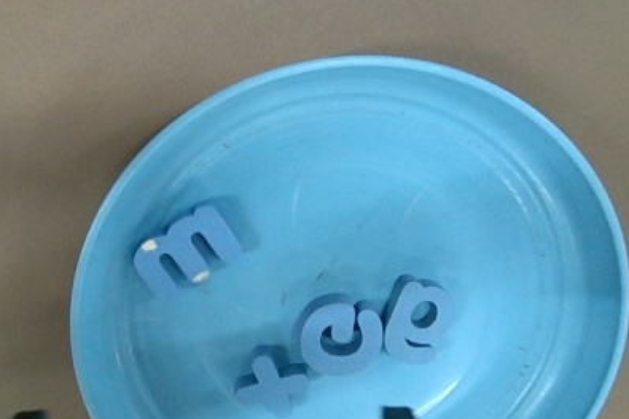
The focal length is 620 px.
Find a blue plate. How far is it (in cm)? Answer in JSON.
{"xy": [540, 182], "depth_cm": 21.3}
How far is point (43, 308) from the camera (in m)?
0.238
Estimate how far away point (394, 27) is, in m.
0.212
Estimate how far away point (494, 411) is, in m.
0.244
